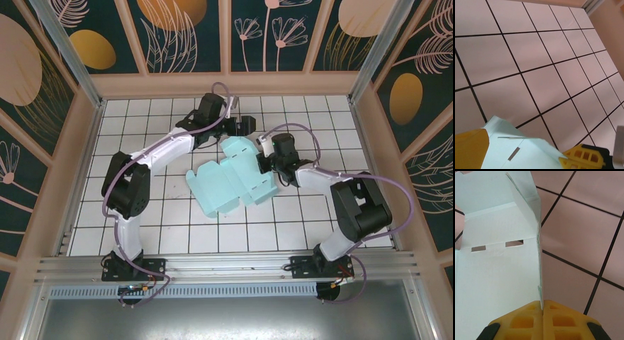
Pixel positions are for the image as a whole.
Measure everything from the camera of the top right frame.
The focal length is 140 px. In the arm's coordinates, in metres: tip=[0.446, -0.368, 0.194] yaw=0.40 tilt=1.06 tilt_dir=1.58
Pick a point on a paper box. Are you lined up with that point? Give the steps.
Paper box: at (524, 153)
Where the gripper would land, going straight down: (502, 147)
Gap right in the picture ≈ 0.035 m
Gap up in the picture ≈ -0.008 m
Picture right, in the arm's axes = (cos(yaw), sin(yaw)) = (cos(0.40), sin(0.40)) = (0.921, 0.389)
Picture up, in the arm's axes = (-sin(yaw), cos(yaw)) = (-0.389, 0.921)
Move = gap right · picture right + gap up · picture up = 0.035 · (0.921, 0.389) + (-0.008) · (-0.389, 0.921) = (0.035, 0.006) m
Target = tip + move = (0.446, -0.368) + (0.035, 0.006) = (0.481, -0.362) m
Distance to move = √(0.035² + 0.006²) = 0.036 m
Lined up (within 0.02 m)? 0.036 ≥ 0.02, so no
